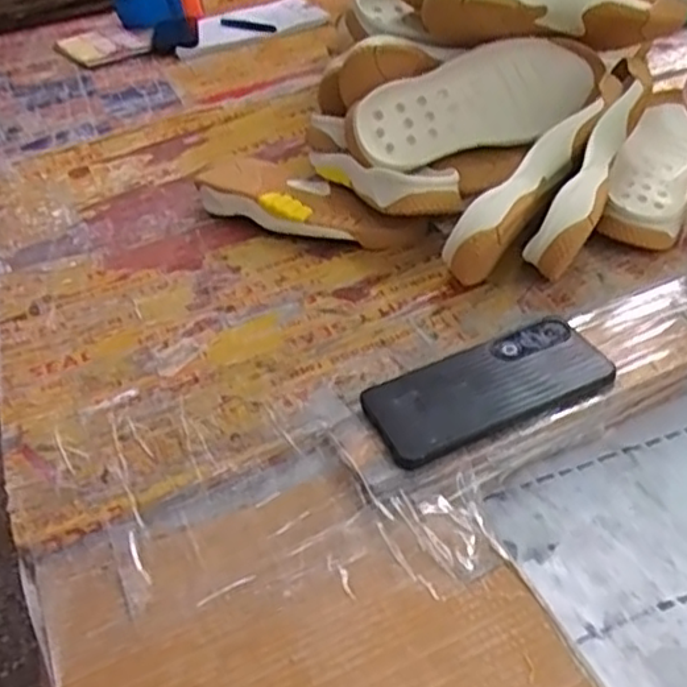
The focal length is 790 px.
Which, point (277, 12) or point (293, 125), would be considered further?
point (277, 12)

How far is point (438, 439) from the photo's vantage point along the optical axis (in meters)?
0.52

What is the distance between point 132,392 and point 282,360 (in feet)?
0.39

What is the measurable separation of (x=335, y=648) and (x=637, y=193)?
1.608 ft

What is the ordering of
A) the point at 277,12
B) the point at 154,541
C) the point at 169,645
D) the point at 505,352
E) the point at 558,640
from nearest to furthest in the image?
the point at 558,640, the point at 169,645, the point at 154,541, the point at 505,352, the point at 277,12

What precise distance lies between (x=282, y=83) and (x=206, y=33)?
350 mm

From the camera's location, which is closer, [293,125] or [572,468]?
[572,468]

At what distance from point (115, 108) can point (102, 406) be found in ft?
2.23

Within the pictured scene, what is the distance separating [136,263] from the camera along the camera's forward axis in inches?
31.29

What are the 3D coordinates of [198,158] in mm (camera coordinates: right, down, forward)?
(-178, -228, 997)

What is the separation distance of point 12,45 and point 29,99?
0.30m

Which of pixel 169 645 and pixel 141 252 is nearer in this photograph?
pixel 169 645

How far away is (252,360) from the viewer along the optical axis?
0.63 metres

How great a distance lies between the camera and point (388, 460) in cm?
51.5

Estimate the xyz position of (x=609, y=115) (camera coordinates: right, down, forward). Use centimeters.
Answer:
(23.0, -19.7, 67.1)

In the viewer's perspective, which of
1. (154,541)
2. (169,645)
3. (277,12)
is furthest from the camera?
(277,12)

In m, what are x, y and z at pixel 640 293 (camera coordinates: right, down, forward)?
(0.238, -0.040, 0.618)

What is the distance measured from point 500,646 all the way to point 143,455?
0.939 ft

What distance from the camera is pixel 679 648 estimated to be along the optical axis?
0.43 metres

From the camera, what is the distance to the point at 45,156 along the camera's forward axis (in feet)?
3.54

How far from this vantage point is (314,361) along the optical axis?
0.63m

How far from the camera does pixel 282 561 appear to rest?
1.576ft

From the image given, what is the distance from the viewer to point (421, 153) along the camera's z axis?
0.77m
